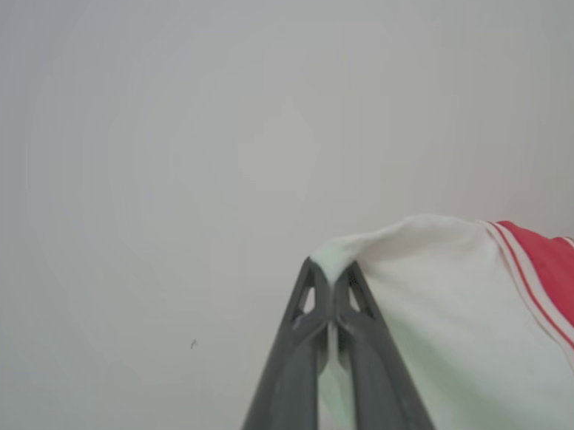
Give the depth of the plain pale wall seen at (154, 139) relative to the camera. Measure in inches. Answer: 13.0 inches, roughly.
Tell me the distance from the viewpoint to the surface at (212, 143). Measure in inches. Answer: Estimated at 13.1 inches.
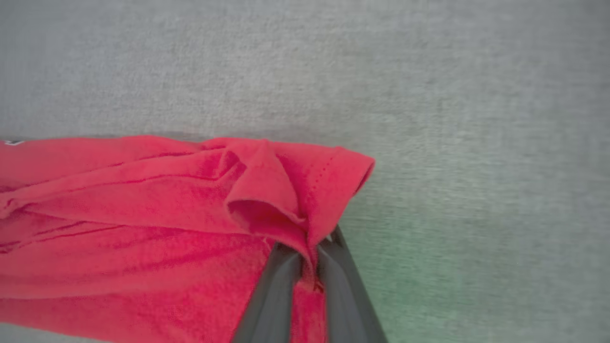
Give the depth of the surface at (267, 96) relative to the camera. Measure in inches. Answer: 5.1 inches, roughly.
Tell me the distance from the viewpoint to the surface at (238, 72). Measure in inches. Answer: Estimated at 5.3 inches.
